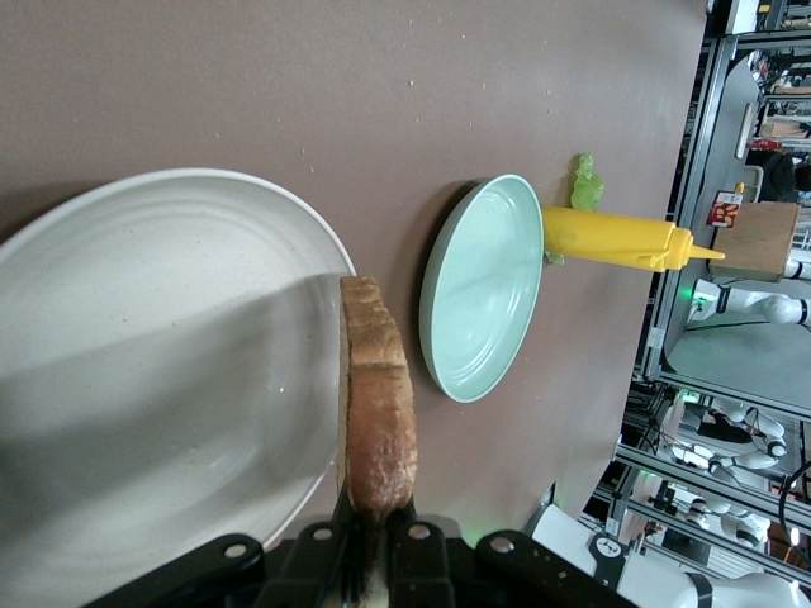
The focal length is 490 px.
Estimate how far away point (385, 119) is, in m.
0.307
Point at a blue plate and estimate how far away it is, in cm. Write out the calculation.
Pixel: (485, 262)
Edges: (455, 399), (505, 175)
Size in the image = sqrt((505 - 455)^2 + (399 - 175)^2) = 230 px
Actual size ≈ 19.7 cm
Distance from the camera = focal length * actual size / size in the image = 490 * 19.7 / 230 = 42.0 cm
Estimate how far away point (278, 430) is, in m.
0.270
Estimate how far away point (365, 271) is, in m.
0.325
